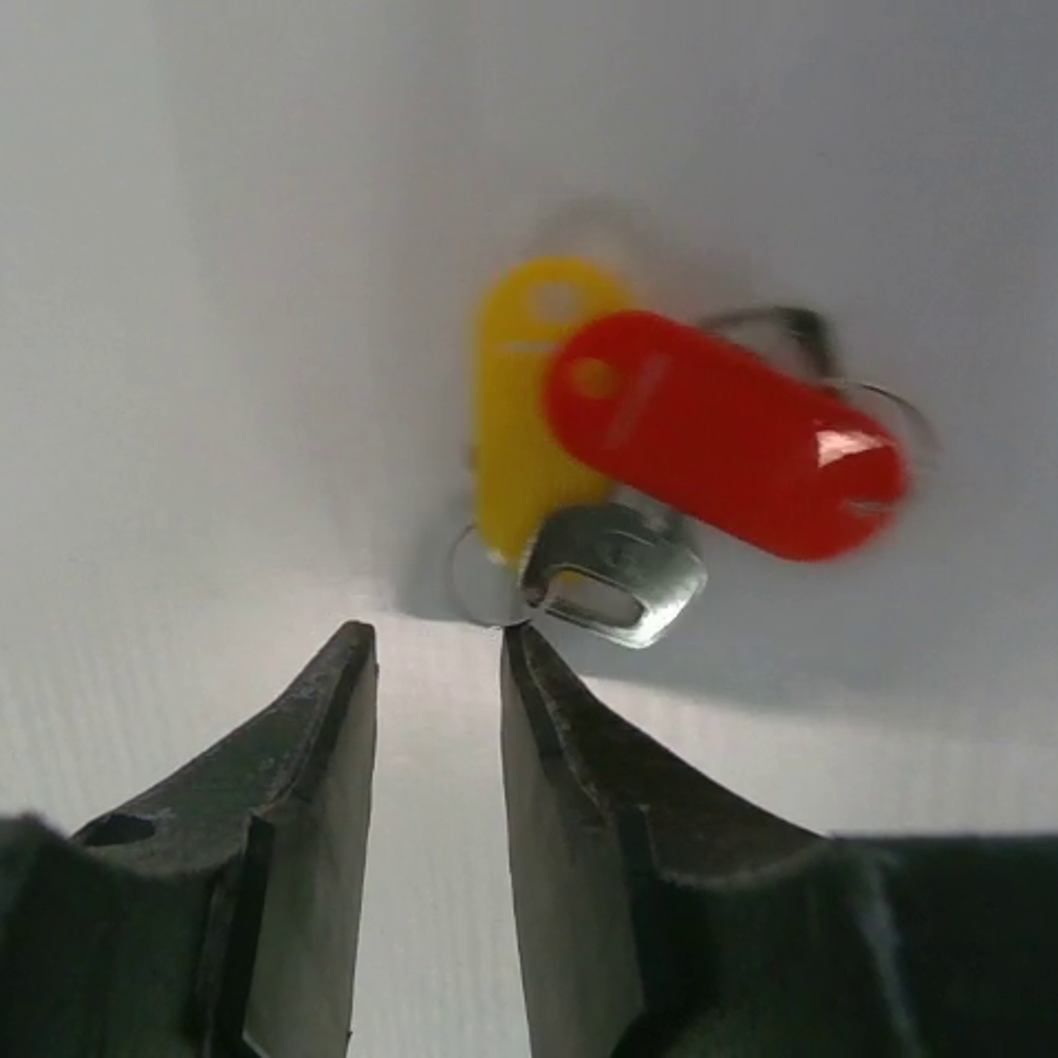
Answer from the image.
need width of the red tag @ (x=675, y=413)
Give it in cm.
2 cm

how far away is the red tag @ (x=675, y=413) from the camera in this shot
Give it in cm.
12 cm

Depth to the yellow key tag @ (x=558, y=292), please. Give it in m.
0.13 m

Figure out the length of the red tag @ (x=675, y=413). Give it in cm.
5 cm

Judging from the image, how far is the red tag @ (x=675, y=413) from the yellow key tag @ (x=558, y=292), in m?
0.02 m

